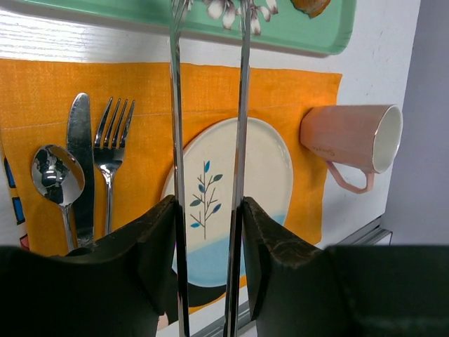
How far are the tips of the gripper jaws from the table knife seen at (x=78, y=126)? The separation between the fingertips and the table knife seen at (x=78, y=126) measures 0.132 metres.
How far left or right should I steer the arm to line up with the pink ceramic mug? For the fingers to line up with the pink ceramic mug, the hand should shift 0.167 metres right.
Can you tell how far the pink ceramic mug is from the camera? From where the picture was taken, the pink ceramic mug is about 0.325 metres away.
